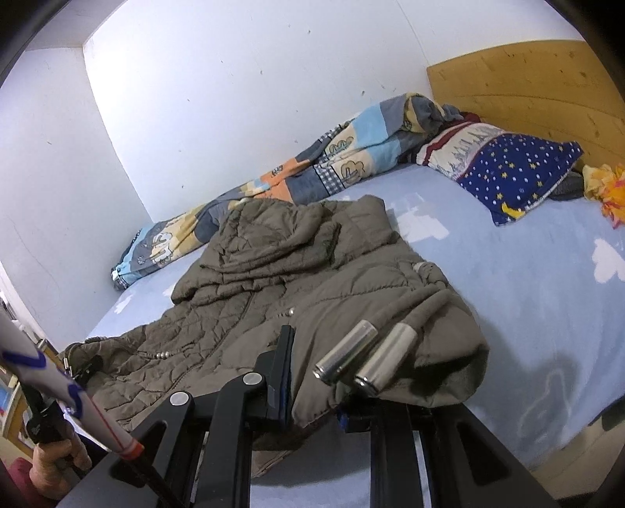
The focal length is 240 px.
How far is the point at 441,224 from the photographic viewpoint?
1.340 feet

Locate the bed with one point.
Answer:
[547,281]

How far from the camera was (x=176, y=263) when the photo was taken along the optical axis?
35.12 inches

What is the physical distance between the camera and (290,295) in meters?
0.37

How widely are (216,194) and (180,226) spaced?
0.40 metres

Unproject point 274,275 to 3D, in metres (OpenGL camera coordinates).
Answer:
(-0.058, -0.011, -0.409)

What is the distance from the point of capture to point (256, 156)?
118.0 centimetres

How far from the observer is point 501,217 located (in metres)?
0.34

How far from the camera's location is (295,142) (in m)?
1.14

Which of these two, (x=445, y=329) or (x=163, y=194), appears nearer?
(x=445, y=329)

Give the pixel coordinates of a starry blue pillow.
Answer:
(512, 168)

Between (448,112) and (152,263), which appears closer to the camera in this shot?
(448,112)

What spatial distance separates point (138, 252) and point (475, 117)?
1.60m

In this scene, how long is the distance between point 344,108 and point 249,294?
1109 mm

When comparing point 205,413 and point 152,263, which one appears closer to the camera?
point 205,413

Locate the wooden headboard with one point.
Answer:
(527, 86)

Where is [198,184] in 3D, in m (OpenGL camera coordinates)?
(-0.654, 0.508, -1.261)

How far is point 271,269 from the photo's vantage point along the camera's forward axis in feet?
1.33

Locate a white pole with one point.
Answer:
(59, 387)

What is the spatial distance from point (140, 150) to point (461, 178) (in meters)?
1.67

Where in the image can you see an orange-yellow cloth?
[609,188]

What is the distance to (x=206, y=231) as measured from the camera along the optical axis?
90.4 cm
